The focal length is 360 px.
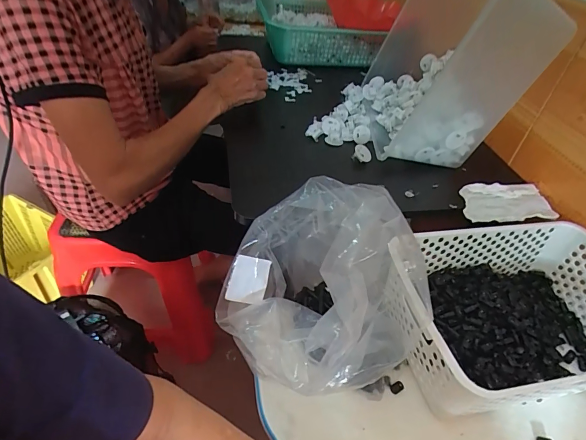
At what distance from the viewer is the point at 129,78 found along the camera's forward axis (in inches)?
26.07

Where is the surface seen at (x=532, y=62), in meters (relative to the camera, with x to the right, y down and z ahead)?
(0.356, -0.233, 0.534)

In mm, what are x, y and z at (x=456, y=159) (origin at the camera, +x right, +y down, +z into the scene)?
(292, -108, 641)

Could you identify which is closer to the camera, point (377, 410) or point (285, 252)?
point (377, 410)

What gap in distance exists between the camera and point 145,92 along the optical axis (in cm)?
73.6

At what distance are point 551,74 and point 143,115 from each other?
2.352 feet

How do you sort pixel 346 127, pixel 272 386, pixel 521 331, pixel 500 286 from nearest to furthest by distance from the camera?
pixel 272 386
pixel 521 331
pixel 500 286
pixel 346 127

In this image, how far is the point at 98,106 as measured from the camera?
0.524 meters

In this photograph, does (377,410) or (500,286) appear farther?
(500,286)

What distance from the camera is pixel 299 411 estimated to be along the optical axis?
1.334ft

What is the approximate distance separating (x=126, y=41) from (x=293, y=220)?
1.734 feet

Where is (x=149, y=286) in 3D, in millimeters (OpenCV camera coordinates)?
(-535, 249, 1339)

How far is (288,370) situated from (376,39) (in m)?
0.955

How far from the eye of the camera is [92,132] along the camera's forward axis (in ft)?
1.645

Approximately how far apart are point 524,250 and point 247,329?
1.459 ft

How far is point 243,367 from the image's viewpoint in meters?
1.100

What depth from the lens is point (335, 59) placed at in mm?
1060

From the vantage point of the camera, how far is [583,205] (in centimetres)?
58.6

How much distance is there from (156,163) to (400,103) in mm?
493

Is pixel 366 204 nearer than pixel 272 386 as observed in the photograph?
Yes

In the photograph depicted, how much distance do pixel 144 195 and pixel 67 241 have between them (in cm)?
24.1

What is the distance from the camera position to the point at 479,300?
482 millimetres

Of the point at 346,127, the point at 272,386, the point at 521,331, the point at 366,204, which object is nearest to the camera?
the point at 366,204
